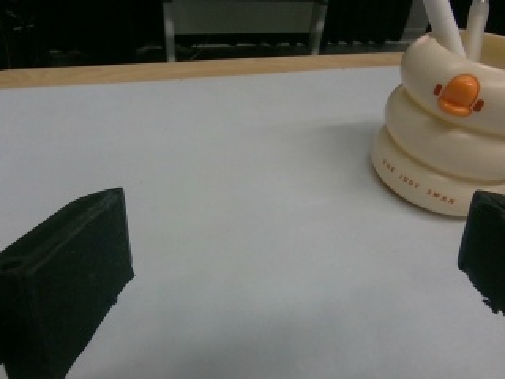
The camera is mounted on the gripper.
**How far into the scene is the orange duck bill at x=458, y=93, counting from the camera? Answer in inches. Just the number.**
7

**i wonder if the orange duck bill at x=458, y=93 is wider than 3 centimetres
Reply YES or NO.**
NO

